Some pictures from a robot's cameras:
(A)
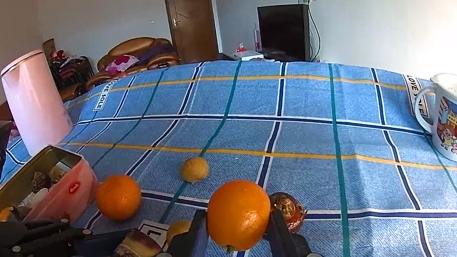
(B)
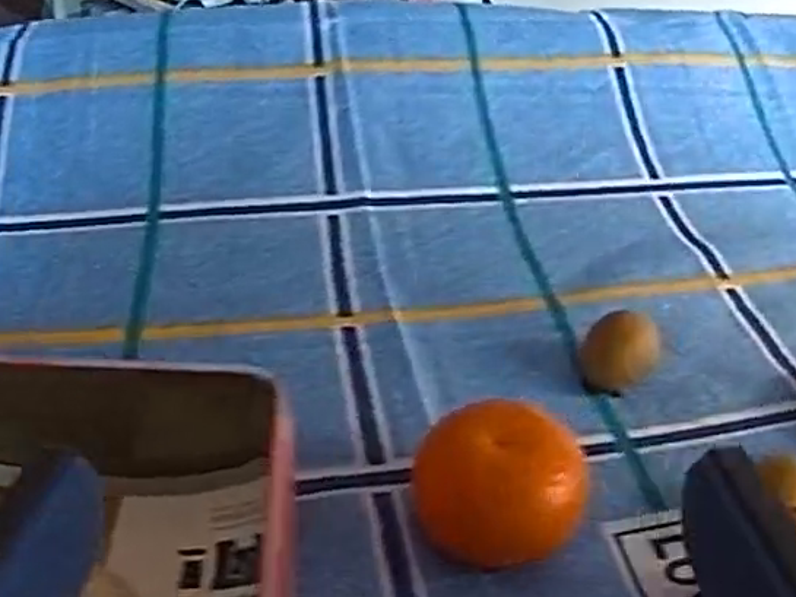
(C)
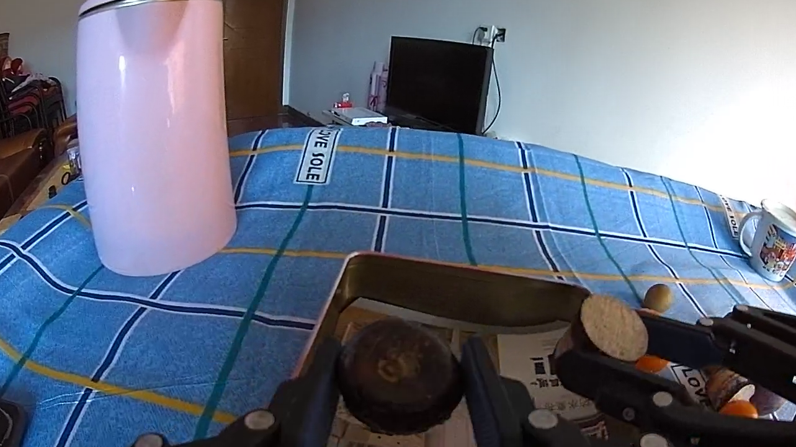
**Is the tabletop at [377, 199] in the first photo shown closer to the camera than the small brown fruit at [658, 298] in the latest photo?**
Yes.

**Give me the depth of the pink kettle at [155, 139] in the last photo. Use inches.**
8.3 inches.

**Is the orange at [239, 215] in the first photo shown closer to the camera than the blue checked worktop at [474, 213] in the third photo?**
Yes.

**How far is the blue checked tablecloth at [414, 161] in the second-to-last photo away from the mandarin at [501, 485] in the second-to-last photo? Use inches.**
8.4 inches.

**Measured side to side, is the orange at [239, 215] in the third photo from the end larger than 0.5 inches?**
Yes.

